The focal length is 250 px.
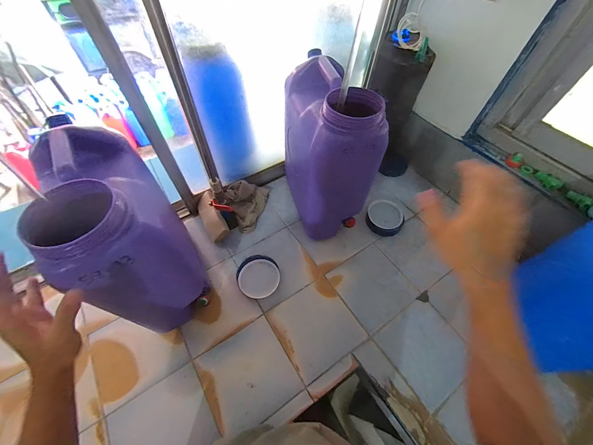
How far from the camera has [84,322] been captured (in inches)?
25.14

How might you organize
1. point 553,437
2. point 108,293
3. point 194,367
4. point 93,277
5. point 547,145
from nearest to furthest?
point 553,437
point 93,277
point 108,293
point 194,367
point 547,145

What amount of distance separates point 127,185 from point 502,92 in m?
0.94

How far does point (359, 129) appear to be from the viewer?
49.9cm

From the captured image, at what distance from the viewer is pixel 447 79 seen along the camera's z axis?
29.51 inches

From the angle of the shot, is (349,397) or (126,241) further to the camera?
(349,397)

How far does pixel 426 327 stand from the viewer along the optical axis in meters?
0.66

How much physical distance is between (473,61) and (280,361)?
935mm

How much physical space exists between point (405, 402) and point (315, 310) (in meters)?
0.28

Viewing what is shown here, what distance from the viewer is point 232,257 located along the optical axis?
2.534ft

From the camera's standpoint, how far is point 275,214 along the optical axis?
865 millimetres

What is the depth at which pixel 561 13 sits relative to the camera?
542 mm

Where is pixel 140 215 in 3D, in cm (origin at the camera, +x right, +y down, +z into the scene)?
(-23.5, -1.1, 38.0)

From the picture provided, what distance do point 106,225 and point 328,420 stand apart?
1.34 m

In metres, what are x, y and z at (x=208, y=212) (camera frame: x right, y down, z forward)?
(-0.273, -0.031, 0.784)

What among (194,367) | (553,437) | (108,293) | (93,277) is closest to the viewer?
(553,437)

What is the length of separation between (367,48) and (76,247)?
0.91 meters

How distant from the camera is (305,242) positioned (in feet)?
2.66

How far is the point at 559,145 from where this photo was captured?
2.147 ft

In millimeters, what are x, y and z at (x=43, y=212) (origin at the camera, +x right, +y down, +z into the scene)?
(-359, -15, 358)

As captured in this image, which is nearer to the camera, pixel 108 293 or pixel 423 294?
pixel 108 293

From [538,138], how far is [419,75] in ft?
1.18
